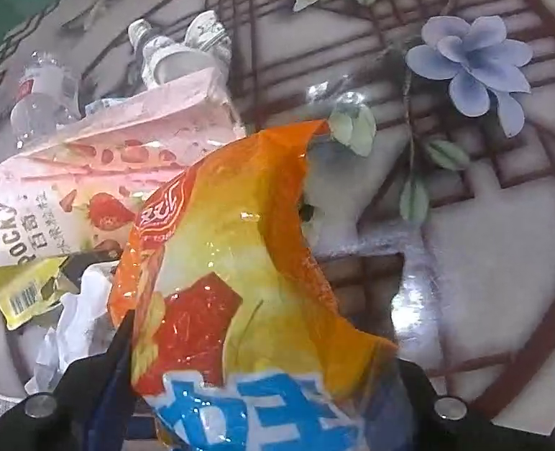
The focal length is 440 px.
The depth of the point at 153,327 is 9.2 centimeters.
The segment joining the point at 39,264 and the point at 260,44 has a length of 21.7 centimeters.
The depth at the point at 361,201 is 21.0 centimeters.
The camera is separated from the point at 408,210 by 19.8 centimeters.
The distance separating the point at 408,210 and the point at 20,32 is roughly 68.7 centimeters.
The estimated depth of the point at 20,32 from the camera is 58.4 centimeters.
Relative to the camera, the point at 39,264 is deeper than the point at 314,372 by 17.9 centimeters.
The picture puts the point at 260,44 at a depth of 29.4 centimeters.
